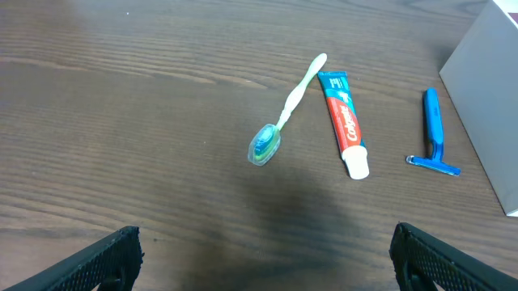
Operator: To tow the toothbrush at (x=265, y=144) over to the blue Gillette razor at (x=432, y=162), which way should the robot drag it, left or right?
1. left
2. right
Robot: 2
Operator: If the camera were centred on the toothbrush at (x=265, y=144) and should pan to centre the blue Gillette razor at (x=432, y=162), which pan direction would be an error, right or left?
1. right
2. left
Robot: 2
Operator: If y coordinates were measured upward from the bottom edge of the photo, which of the toothbrush at (x=265, y=144) or the tube at (x=333, y=82) would have the smaller y?
1. the toothbrush
2. the tube
Robot: 1
Operator: Suppose the wrist-camera picture is spun 180 degrees. Of the tube at (x=333, y=82) or the toothbrush at (x=265, y=144), which ends up closer to the image's top?
1. the toothbrush
2. the tube
Robot: 1
